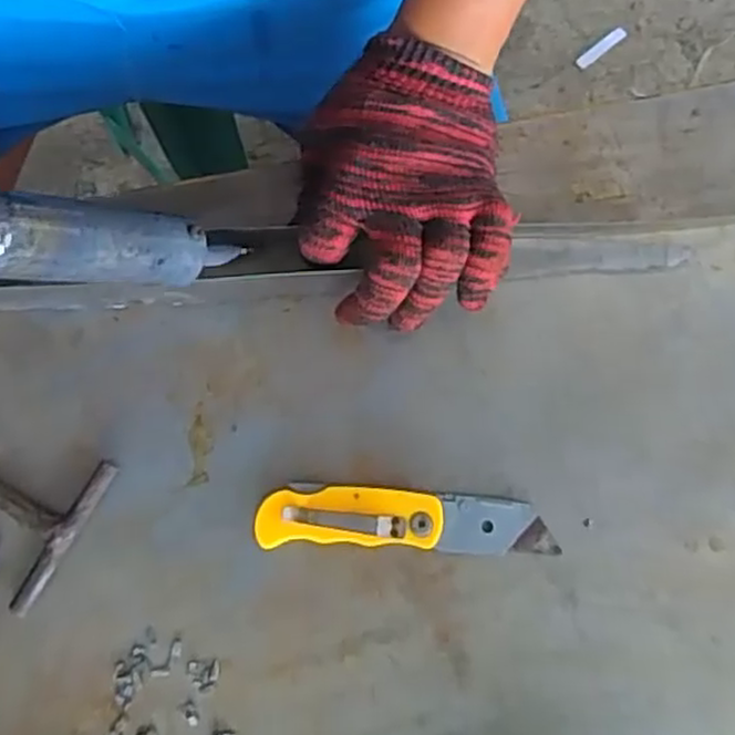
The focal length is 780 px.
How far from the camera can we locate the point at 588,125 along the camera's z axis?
0.43m

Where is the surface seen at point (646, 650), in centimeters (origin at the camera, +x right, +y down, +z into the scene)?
(13.1, 12.7, 40.0)

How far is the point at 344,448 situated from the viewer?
1.349 ft

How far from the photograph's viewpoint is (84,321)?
1.366ft

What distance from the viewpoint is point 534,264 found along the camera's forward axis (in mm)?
420

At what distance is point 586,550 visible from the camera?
0.41m

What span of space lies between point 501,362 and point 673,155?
15.6 cm

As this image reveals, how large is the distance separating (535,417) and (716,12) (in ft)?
3.78

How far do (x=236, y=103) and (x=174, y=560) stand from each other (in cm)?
28.1

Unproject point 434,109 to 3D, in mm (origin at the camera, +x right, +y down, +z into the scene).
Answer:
(35, -136, 385)

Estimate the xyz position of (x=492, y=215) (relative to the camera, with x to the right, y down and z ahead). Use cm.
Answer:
(6.0, -7.7, 37.1)

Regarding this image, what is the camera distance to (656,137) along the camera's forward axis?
43.4 cm

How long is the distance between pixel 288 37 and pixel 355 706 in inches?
14.60

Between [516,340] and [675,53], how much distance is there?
1.05 metres

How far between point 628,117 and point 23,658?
42.6 centimetres

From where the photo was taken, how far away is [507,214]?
14.69 inches

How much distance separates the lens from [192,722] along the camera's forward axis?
15.61 inches

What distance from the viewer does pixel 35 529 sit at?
0.40 metres
